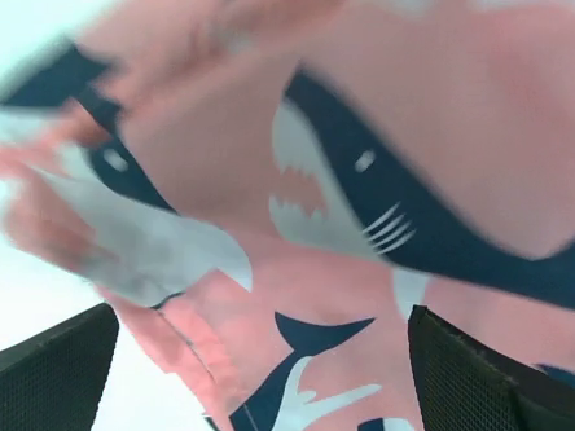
Please tell me the depth of point column 179, row 39 as seen from the camera. In cm, please. Round it. Answer in a sentence.
Answer:
The camera sees point column 179, row 39 at a depth of 16 cm.
Please tell me the depth of point column 343, row 243 as seen from the camera. In cm, please. Round it. Answer in a sentence.
Answer:
The camera sees point column 343, row 243 at a depth of 18 cm.
Please tell me the depth of point column 193, row 408 as seen from the camera. In cm, please. Round it. Answer in a sentence.
Answer:
The camera sees point column 193, row 408 at a depth of 22 cm.
Please tell me the depth of point column 545, row 29 as seen from the camera. In cm, please. Round it. Answer in a sentence.
Answer:
The camera sees point column 545, row 29 at a depth of 16 cm.
Please tell me the depth of point column 510, row 236 as seen from the camera. In cm, please. Round it. Answer in a sentence.
Answer:
The camera sees point column 510, row 236 at a depth of 18 cm.
Please tell me the depth of point column 56, row 100 as seen from the camera. In cm, please. Round it. Answer in a sentence.
Answer:
The camera sees point column 56, row 100 at a depth of 17 cm.
